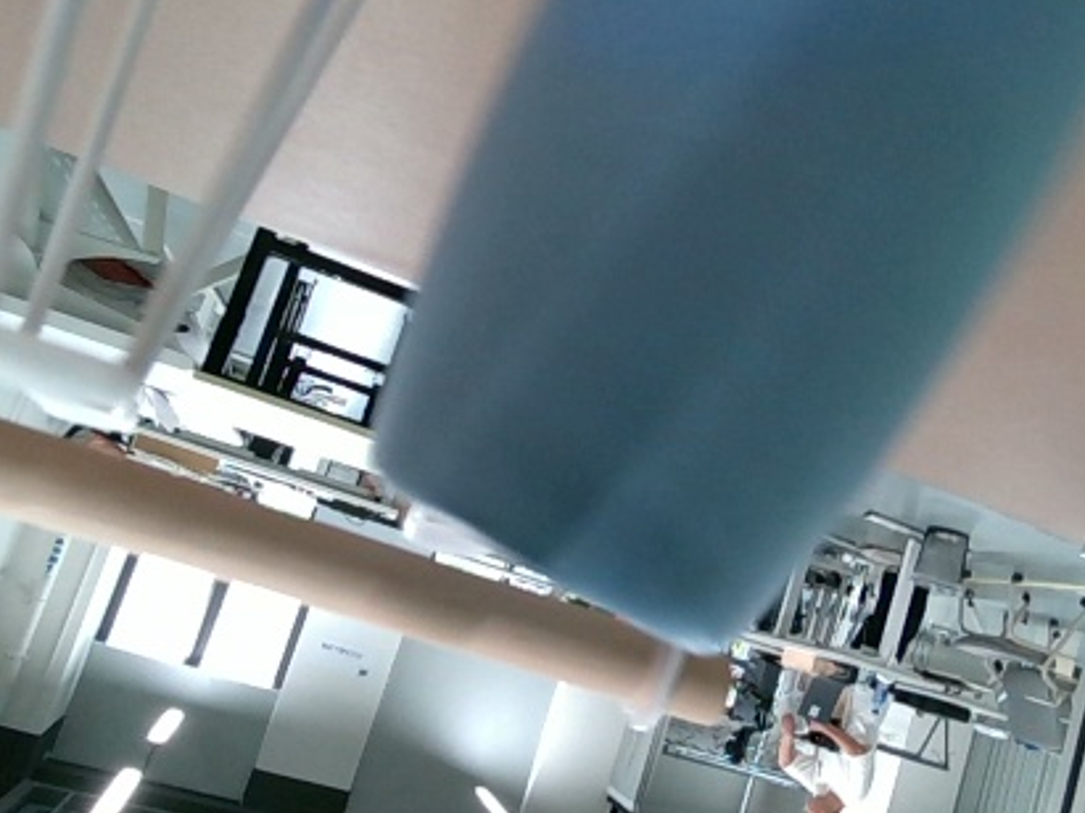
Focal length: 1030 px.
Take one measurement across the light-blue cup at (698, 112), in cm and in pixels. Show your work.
True span: about 7.6 cm
Opposite edges: (537, 23), (994, 277)
Apparent span = sqrt((994 - 537)^2 + (277 - 23)^2) = 523 px
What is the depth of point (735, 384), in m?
0.135
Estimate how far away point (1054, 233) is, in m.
0.325
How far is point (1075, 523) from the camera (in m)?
0.708
